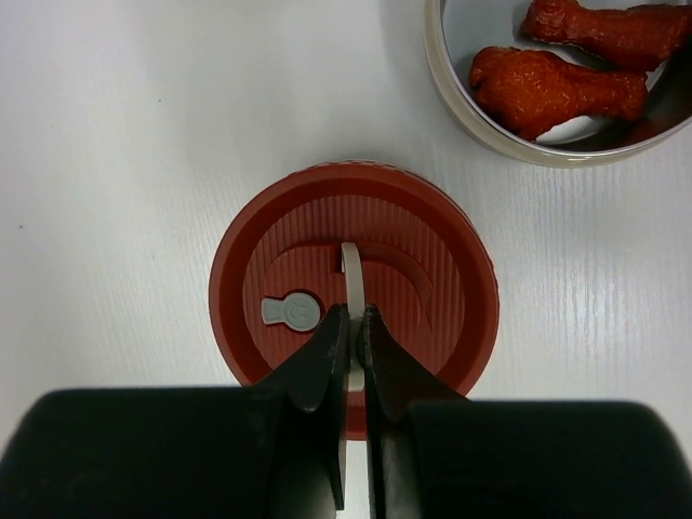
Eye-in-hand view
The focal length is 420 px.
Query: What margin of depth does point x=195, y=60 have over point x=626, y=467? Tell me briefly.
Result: 18.2 cm, approximately.
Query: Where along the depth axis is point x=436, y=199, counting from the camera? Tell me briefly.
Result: Looks like 15.1 cm.
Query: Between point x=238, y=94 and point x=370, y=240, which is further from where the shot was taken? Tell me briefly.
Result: The farther one is point x=238, y=94.
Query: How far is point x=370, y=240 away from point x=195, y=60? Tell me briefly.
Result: Just about 13.8 cm.
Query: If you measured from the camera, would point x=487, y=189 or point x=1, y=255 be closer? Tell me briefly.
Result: Point x=487, y=189 is closer to the camera.
